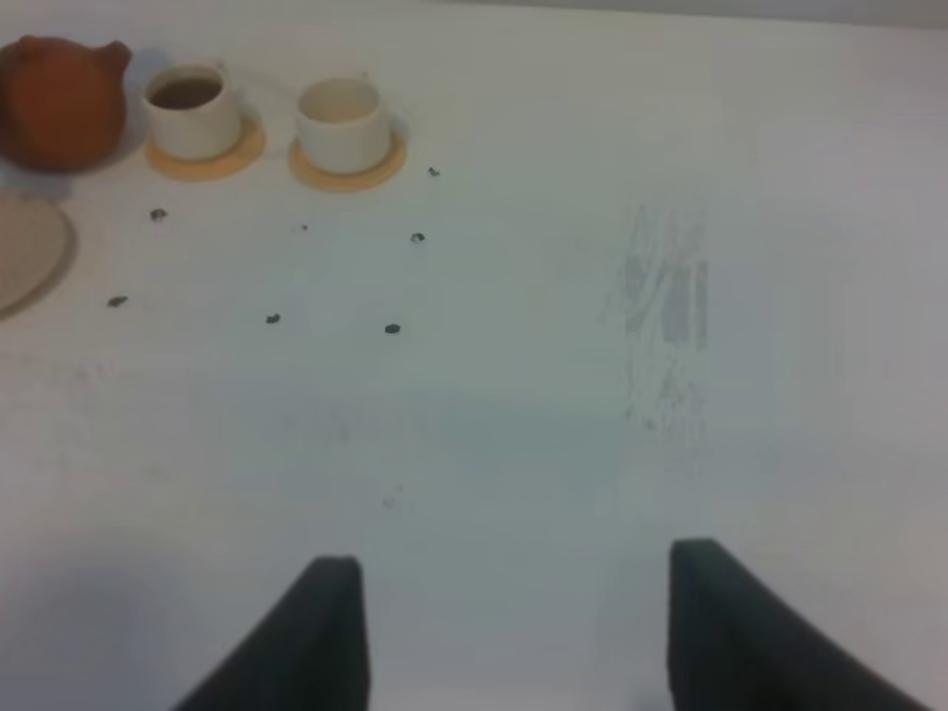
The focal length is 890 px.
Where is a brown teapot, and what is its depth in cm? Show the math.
Location: (61, 88)
Edges: (57, 171), (66, 41)
Span in the image = √((66 - 57)² + (171 - 41)²) = 130 px
True span ≈ 7.8 cm
Depth = focal length · true span / span in the image = 890 · 7.8 / 130 = 53.4 cm
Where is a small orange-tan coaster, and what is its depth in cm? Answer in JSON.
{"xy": [307, 174], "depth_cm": 55.4}
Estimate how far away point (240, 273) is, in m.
0.507
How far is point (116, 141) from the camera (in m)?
0.564
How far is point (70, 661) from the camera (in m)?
0.362
